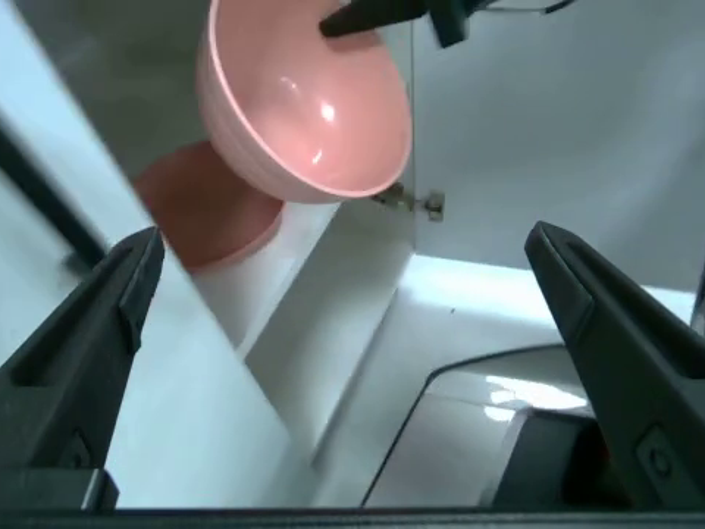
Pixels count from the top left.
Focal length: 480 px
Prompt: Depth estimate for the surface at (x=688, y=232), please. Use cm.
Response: 58.2 cm.

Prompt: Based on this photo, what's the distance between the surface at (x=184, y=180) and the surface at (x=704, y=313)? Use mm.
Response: 394 mm.

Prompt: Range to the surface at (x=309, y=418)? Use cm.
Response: 57.7 cm.

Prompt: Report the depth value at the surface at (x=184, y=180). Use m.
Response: 0.423 m.

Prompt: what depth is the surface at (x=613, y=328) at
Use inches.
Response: 3.9 in.

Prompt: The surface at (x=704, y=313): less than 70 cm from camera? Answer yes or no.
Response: Yes.

